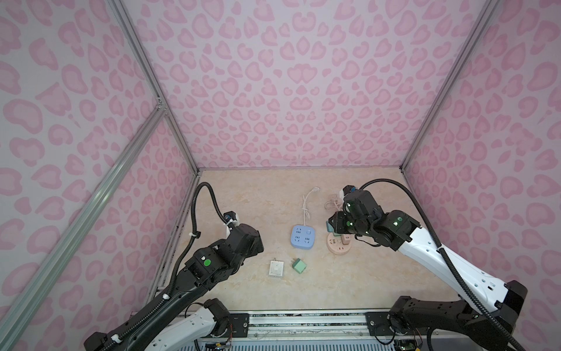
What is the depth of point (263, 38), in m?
0.797
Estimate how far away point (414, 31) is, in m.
0.775
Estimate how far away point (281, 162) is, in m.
1.241
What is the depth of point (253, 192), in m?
1.131
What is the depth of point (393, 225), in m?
0.492
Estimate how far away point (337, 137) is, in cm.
112.1
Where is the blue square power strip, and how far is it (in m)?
(303, 236), 0.935 m
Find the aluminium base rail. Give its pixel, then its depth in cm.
(318, 327), 75.9 cm
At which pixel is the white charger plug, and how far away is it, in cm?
(275, 267), 85.3 cm
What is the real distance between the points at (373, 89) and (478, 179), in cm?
52.8
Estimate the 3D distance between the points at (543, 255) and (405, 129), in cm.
68.6
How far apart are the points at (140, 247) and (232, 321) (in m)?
0.444
